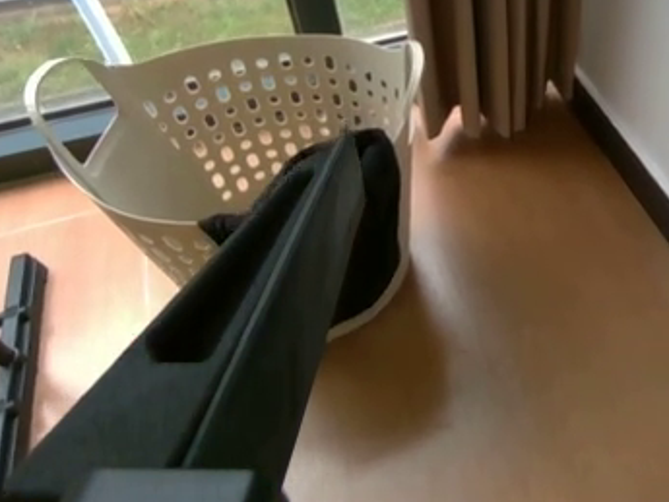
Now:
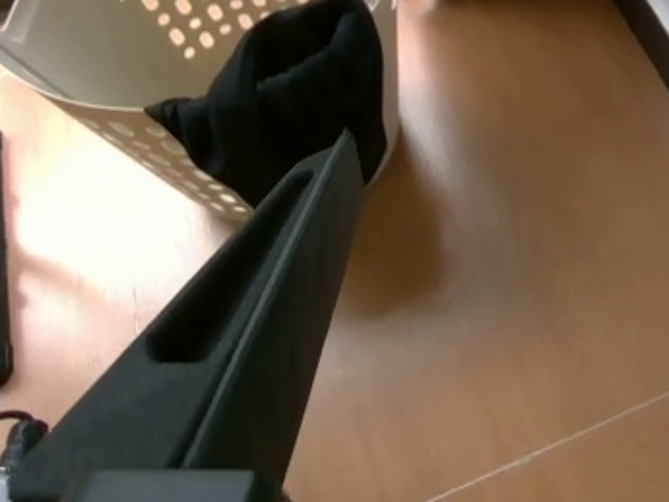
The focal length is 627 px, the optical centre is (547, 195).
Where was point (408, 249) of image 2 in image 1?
[414, 368]
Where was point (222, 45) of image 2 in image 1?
[255, 187]
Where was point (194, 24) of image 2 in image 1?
[234, 170]
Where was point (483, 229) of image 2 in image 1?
[486, 349]
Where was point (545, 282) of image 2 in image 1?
[545, 397]
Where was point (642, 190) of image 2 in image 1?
[634, 311]
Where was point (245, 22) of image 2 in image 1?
[277, 168]
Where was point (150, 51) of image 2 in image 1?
[195, 191]
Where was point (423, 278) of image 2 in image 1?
[428, 395]
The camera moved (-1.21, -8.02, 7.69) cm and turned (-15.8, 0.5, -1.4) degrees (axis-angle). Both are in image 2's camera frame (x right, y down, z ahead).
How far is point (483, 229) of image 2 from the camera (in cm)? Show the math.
In image 1: (486, 349)
Lens distortion: small
Without the rotation = (486, 349) rotated by (15.8, -0.5, 1.4) degrees = (481, 172)
Parallax in y = 172 - 229 = -57 px
Pixels from centre = 172 - 195 = -23 px
Depth = (focal length × move down - pixels from centre × move ahead) / parallax = (627 × (-8.02) - (-23) × 7.69) / (-57) = (-5028.54 - (-176.87)) / (-57) = -4851.67 / (-57) = 85.1 cm
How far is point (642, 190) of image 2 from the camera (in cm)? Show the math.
In image 1: (634, 311)
Lens distortion: small
Without the rotation = (634, 311) rotated by (15.8, -0.5, 1.4) degrees = (627, 139)
Parallax in y = 139 - 190 = -51 px
Pixels from centre = 139 - 195 = -56 px
Depth = (focal length × move down - pixels from centre × move ahead) / parallax = (627 × (-8.02) - (-56) × 7.69) / (-51) = (-5028.54 - (-430.64)) / (-51) = -4597.9 / (-51) = 90.2 cm
